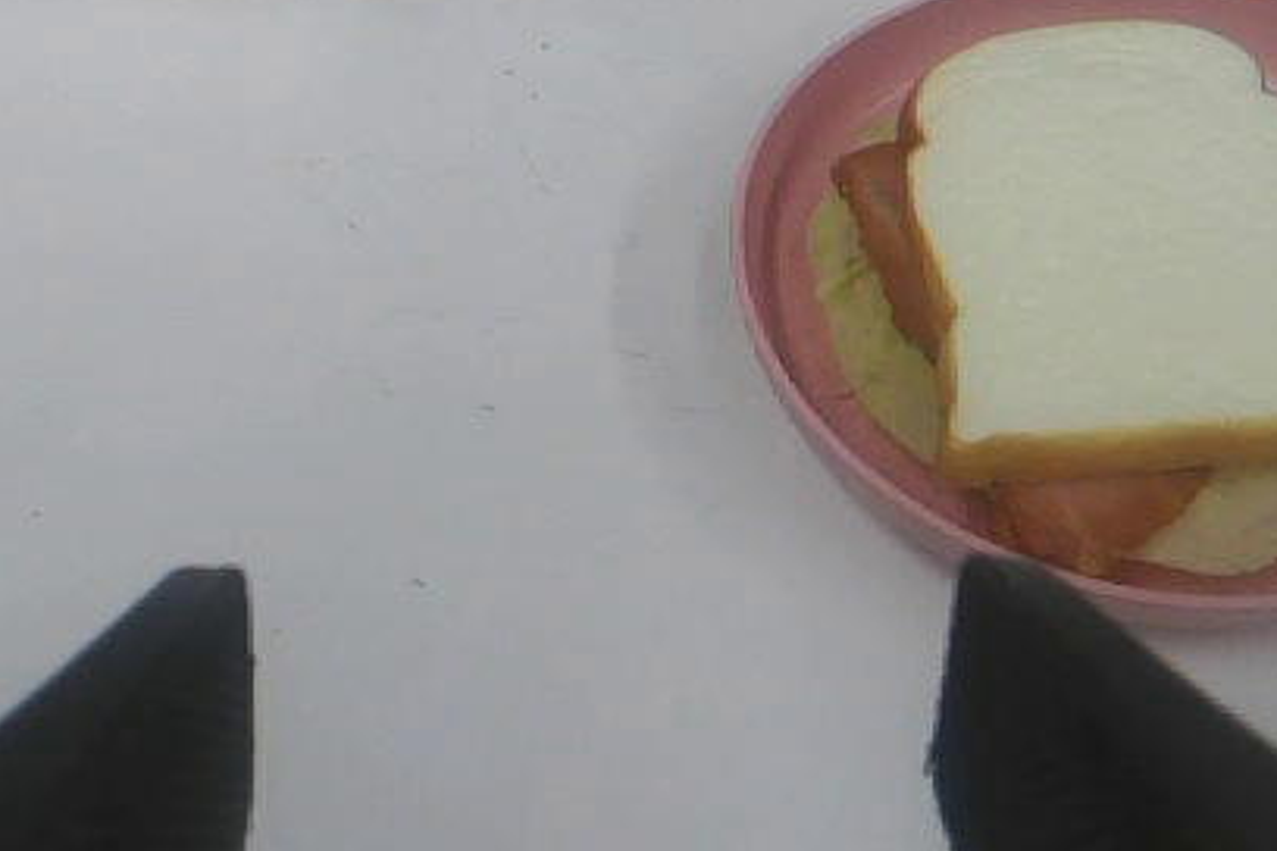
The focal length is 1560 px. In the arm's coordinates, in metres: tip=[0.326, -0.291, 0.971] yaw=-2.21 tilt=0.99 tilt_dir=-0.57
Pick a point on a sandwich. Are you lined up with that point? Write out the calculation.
Sandwich: at (1162, 251)
Spot straight below the gripper: below the image
Offset right in the image ≈ 0.122 m
Offset up in the image ≈ 0.176 m
Image right, in the arm's axes = (cos(yaw), sin(yaw)) = (cos(-2.21), sin(-2.21)) = (-0.597, -0.803)
Image up, in the arm's axes = (-sin(yaw), cos(yaw)) = (0.803, -0.597)
Move = offset right · image right + offset up · image up = 0.122 · (-0.597, -0.803) + 0.176 · (0.803, -0.597) = (0.068, -0.203) m
New position = tip + move = (0.326, -0.291) + (0.068, -0.203) = (0.394, -0.494) m
Length of the move = √(0.068² + (-0.203)²) = 0.214 m
Lined up (within 0.02 m)? 0.214 ≥ 0.02, so no
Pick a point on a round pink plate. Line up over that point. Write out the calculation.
Round pink plate: at (821, 364)
Spot straight below the gripper: below the image
Offset right in the image ≈ 0.042 m
Offset up in the image ≈ 0.171 m
Image right, in the arm's axes = (cos(yaw), sin(yaw)) = (cos(-2.21), sin(-2.21)) = (-0.597, -0.803)
Image up, in the arm's axes = (-sin(yaw), cos(yaw)) = (0.803, -0.597)
Move = offset right · image right + offset up · image up = 0.042 · (-0.597, -0.803) + 0.171 · (0.803, -0.597) = (0.112, -0.136) m
New position = tip + move = (0.326, -0.291) + (0.112, -0.136) = (0.438, -0.427) m
Length of the move = √(0.112² + (-0.136)²) = 0.176 m
Lined up before moving (within 0.02 m)? 0.176 ≥ 0.02, so no
